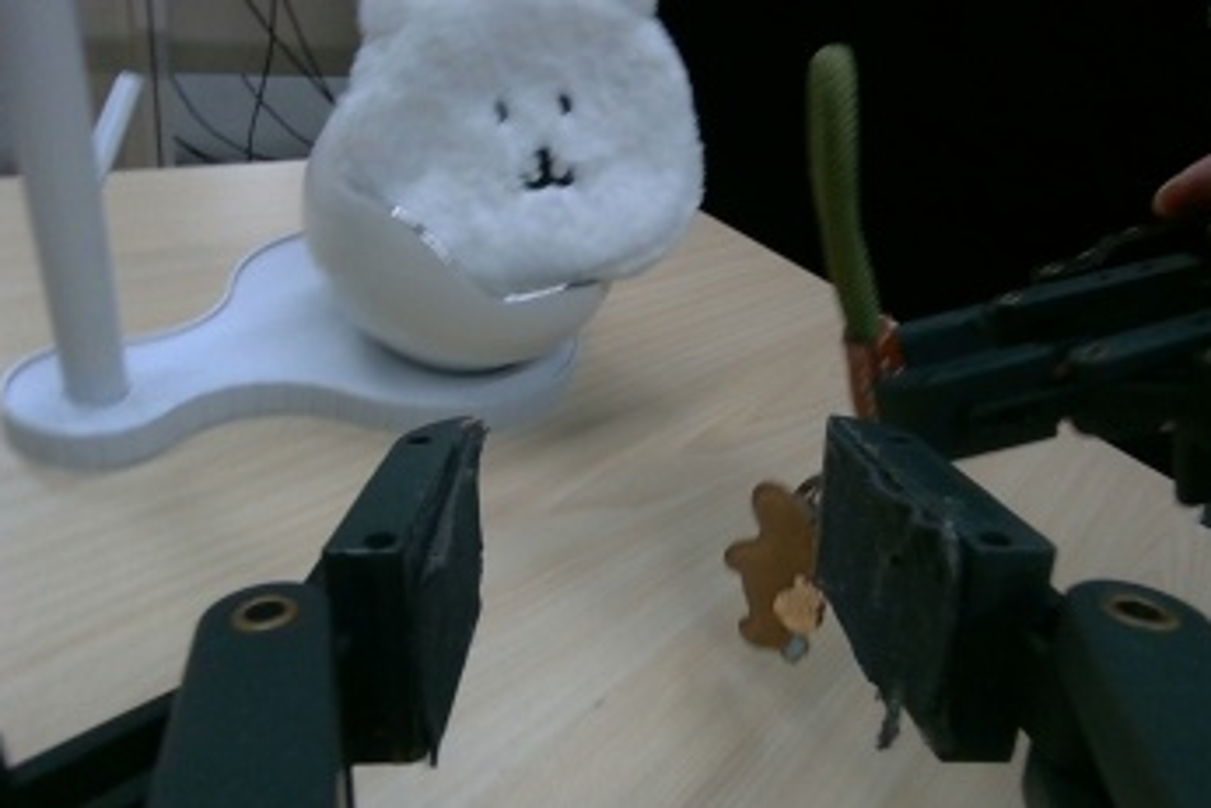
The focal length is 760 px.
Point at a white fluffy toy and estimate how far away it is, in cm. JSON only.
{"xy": [505, 166], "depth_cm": 29.3}
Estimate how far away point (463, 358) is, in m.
0.310
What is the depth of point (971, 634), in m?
0.070
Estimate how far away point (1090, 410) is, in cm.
16.8
